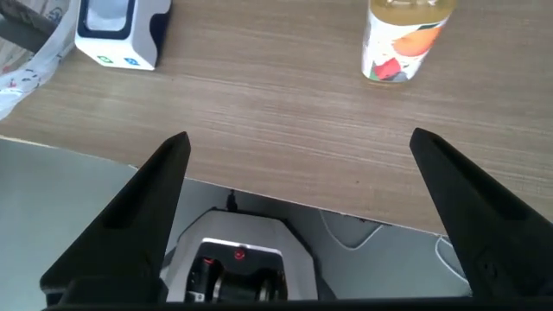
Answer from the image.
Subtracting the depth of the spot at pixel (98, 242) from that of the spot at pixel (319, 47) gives 28.9 centimeters.
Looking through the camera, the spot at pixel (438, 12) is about 20.0 centimeters away.
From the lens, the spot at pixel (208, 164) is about 36.2 centimeters away.
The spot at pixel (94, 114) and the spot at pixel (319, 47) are 33.8 centimeters apart.
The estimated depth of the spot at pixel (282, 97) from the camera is 35.6 centimeters.
